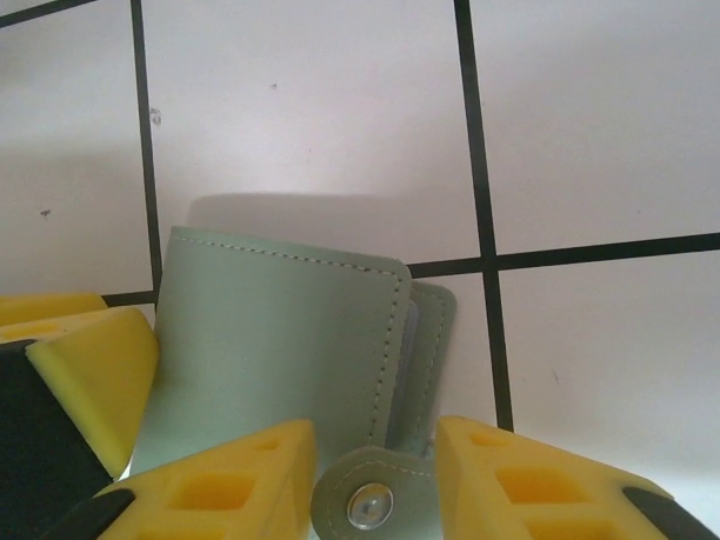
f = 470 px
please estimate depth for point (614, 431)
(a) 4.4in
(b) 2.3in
(a)
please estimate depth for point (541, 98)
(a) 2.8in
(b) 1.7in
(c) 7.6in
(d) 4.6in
(d)
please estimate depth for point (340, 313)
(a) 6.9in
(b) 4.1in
(b)
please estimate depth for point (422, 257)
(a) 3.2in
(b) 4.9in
(b)
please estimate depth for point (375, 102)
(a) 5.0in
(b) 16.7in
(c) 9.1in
(a)
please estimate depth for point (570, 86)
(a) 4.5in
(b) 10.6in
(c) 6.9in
(a)
